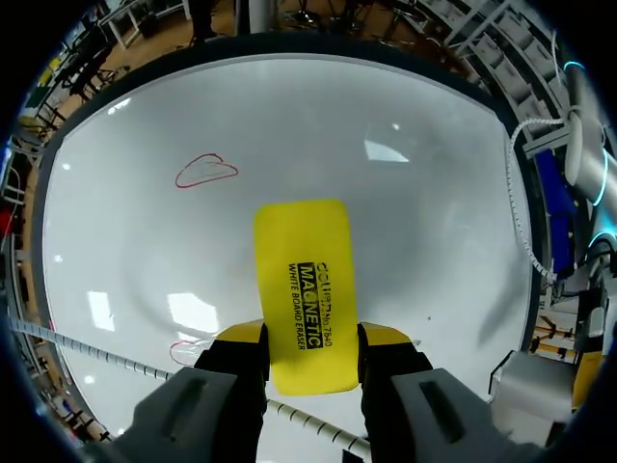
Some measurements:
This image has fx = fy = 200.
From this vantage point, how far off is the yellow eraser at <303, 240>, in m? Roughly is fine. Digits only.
0.10
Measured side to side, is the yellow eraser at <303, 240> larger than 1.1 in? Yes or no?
yes
